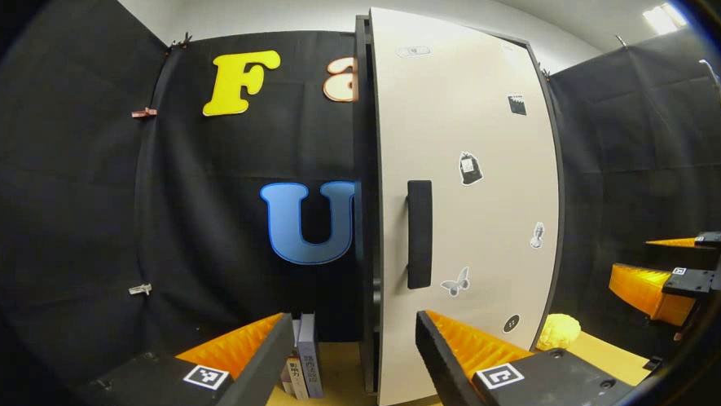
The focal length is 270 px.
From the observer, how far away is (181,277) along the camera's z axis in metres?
0.704

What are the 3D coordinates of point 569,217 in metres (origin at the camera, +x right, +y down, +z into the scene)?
(0.839, 0.076, 0.796)

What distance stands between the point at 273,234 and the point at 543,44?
6.162 feet

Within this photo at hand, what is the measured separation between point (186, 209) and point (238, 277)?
0.997 ft

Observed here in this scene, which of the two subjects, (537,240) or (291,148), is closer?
(537,240)

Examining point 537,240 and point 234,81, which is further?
point 234,81

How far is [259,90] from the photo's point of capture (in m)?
0.772

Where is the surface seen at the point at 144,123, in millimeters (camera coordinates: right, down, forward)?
(-778, -315, 657)

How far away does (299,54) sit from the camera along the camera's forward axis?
2.628ft

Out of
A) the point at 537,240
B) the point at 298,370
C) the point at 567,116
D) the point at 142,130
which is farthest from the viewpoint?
the point at 567,116

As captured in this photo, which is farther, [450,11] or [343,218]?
[450,11]

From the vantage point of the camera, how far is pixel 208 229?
2.384ft

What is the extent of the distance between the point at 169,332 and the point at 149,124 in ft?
2.893

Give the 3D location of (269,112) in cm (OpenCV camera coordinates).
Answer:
(-30.1, -33.6, 77.6)

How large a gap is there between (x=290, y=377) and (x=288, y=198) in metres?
0.563

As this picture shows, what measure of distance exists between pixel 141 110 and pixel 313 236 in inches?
32.09

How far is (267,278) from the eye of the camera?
2.491ft

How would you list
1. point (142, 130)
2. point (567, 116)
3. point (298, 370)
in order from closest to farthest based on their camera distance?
point (298, 370) < point (142, 130) < point (567, 116)

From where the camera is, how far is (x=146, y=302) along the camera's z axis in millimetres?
609

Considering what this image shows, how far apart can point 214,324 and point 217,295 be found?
0.459 ft

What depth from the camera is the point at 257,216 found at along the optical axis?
2.492ft

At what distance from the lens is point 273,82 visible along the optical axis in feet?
2.565

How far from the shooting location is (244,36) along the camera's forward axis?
76.1cm
